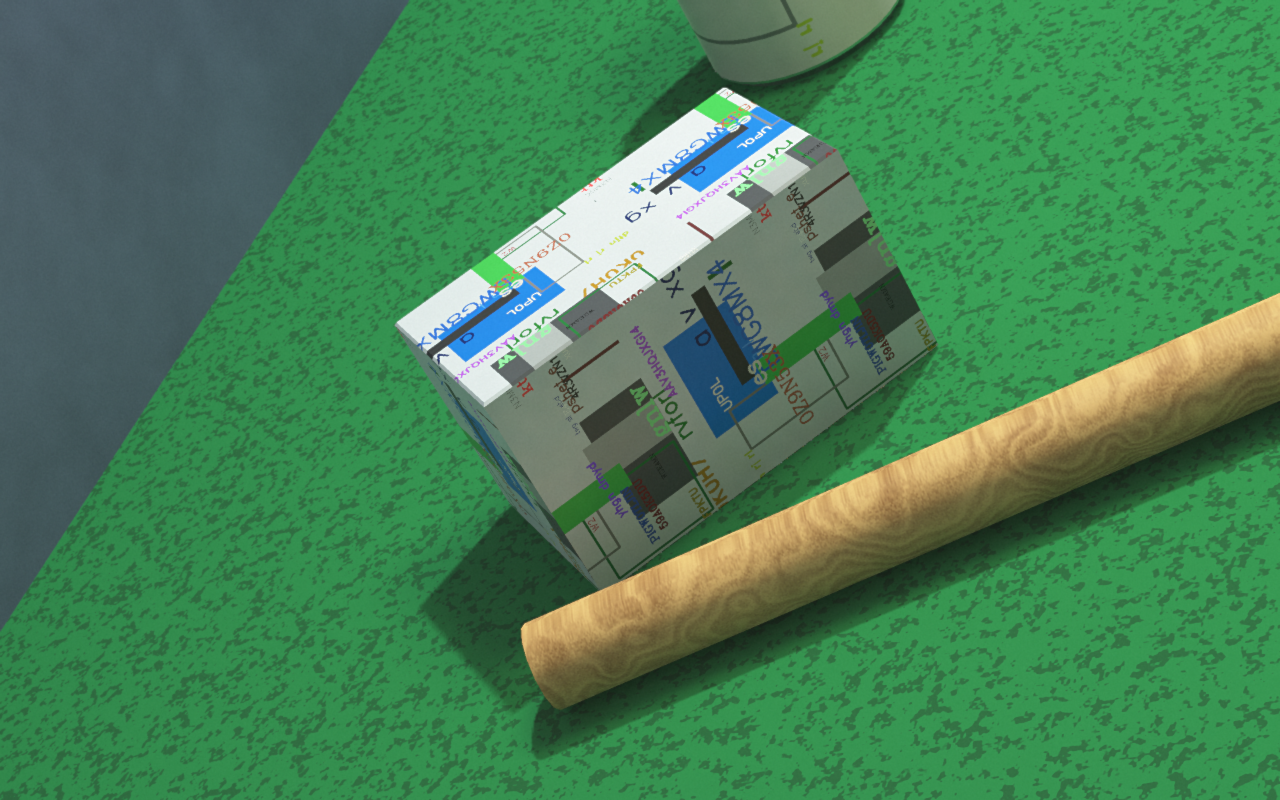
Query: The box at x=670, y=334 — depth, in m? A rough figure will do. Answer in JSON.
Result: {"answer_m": 0.77}
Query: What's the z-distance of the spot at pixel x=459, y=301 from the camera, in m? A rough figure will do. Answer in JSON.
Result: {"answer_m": 0.81}
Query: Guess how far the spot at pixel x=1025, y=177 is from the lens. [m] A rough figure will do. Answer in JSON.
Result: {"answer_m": 0.86}
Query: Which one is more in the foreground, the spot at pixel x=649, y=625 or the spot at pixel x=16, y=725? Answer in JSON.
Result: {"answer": "spot at pixel x=649, y=625"}
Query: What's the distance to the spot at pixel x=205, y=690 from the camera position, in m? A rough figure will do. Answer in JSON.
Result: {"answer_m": 0.85}
